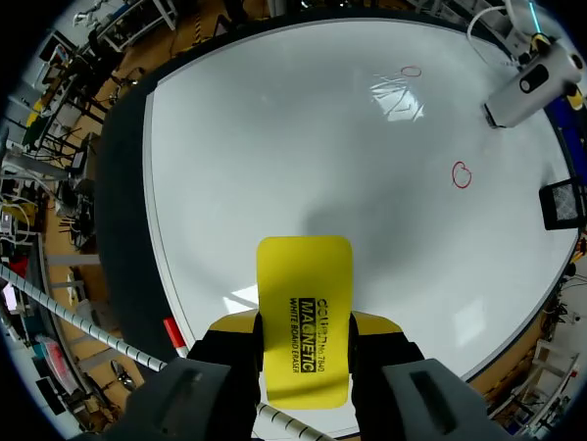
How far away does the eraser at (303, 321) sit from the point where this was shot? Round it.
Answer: Approx. 4 inches
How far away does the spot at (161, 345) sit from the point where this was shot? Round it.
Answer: Approx. 7 inches
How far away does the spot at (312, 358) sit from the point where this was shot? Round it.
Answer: Approx. 3 inches
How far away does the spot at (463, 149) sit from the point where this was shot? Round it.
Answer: Approx. 7 inches
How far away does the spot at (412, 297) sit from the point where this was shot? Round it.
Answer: Approx. 7 inches
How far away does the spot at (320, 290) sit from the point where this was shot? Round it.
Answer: Approx. 4 inches
